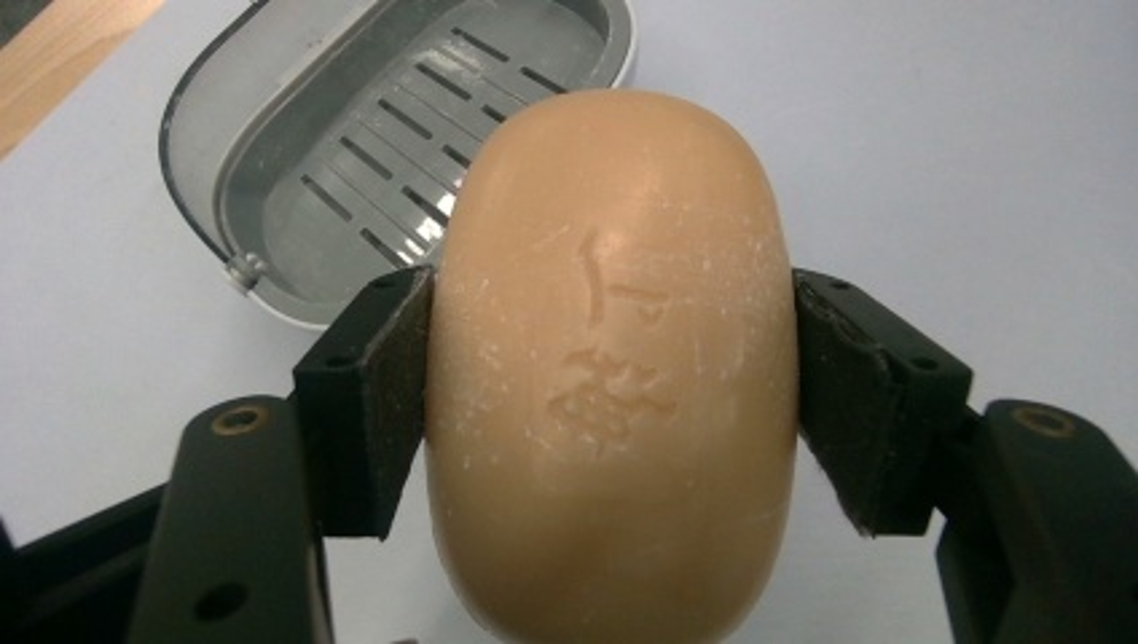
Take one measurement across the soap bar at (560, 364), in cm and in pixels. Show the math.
Actual size: about 5.5 cm
Endpoints: (428, 364), (795, 364)
Size in pixels = 795 - 428 = 367 px
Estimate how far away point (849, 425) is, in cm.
8.0
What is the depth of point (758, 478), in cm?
8.0
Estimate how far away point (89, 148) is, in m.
0.209
